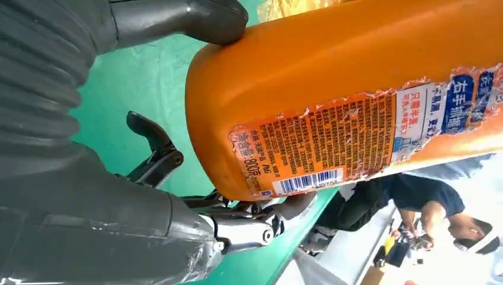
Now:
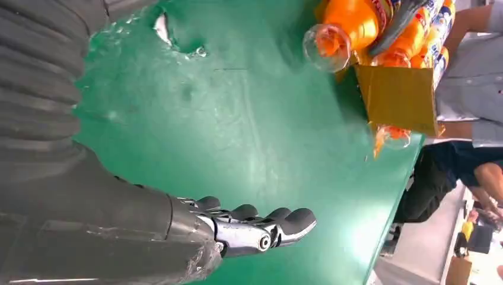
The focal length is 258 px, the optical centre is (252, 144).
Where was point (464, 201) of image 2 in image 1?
[392, 219]
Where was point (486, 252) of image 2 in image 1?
[399, 266]
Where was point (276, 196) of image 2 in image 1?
[180, 183]
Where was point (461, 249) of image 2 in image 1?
[379, 260]
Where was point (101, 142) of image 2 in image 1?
out of view
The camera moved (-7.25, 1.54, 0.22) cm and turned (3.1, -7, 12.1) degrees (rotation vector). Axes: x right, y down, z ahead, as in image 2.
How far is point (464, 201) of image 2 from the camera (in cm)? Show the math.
In image 1: (392, 219)
Lens distortion: small
With the camera's turn undone = (392, 219) rotated by (-3.1, 7, -12.1) degrees = (454, 203)
Shift in x = 454 − 464 = -10 px
Pixels from centre = 454 − 252 = 202 px
Depth = (focal length × move right − pixels from centre × move ahead) ÷ shift = (258 × (-7.25) − 202 × 0.22) ÷ (-10) = (-1870.5 − 44.44) ÷ (-10) = -1914.94 ÷ (-10) = 191.5 cm
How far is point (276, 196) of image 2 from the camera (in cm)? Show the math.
In image 1: (180, 183)
Lens distortion: small
With the camera's turn undone = (180, 183) rotated by (-3.1, 7, -12.1) degrees = (223, 207)
Shift in x = 223 − 276 = -53 px
Pixels from centre = 223 − 252 = -29 px
Depth = (focal length × move right − pixels from centre × move ahead) ÷ shift = (258 × (-7.25) − (-29) × 0.22) ÷ (-53) = (-1870.5 − (-6.38)) ÷ (-53) = -1864.12 ÷ (-53) = 35.2 cm
